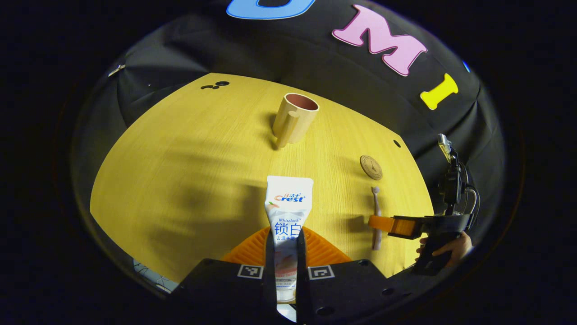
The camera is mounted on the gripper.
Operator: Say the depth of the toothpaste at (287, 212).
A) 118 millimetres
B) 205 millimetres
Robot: A
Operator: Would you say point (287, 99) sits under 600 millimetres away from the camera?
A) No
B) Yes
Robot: B
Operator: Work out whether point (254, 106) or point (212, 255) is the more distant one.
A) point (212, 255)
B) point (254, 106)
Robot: B
